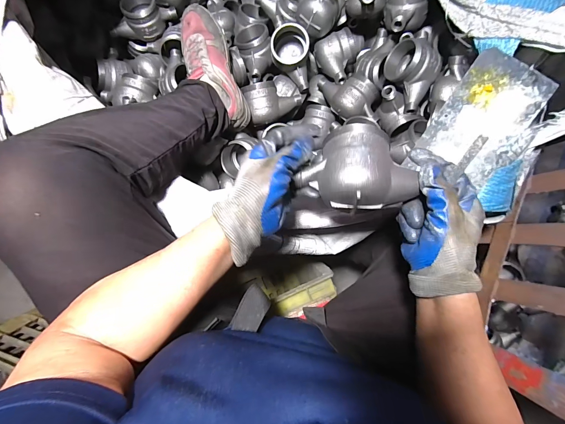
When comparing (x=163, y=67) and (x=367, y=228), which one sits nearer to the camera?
(x=367, y=228)

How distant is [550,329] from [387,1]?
1.075 m

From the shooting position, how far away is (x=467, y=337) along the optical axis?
29.2 cm

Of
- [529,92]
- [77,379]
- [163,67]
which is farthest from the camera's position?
[163,67]

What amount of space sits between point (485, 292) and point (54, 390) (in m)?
0.635

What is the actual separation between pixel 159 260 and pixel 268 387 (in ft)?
0.506

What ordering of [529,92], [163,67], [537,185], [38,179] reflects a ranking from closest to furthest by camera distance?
[38,179]
[529,92]
[537,185]
[163,67]

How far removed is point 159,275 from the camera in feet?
0.920

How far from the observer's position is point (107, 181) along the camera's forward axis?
11.88 inches

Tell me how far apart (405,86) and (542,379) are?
1.669 ft

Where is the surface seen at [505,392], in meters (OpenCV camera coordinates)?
(0.212, 0.172, 0.289)

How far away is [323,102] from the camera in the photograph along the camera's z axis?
682 mm

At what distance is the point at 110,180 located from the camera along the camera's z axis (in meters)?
0.306

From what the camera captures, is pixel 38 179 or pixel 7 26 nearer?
pixel 38 179

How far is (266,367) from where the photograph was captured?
22.4 cm

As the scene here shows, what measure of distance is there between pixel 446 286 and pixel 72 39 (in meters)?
0.813

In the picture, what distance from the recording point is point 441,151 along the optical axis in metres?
0.439

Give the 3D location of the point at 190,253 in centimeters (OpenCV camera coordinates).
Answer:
(-9.1, 4.1, 28.5)

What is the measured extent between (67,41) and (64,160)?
50.5 centimetres

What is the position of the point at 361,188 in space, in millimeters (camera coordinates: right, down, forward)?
(79, -24, 294)

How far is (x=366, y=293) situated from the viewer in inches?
18.25

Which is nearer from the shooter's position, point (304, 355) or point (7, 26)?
point (304, 355)

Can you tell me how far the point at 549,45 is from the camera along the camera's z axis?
0.398 metres
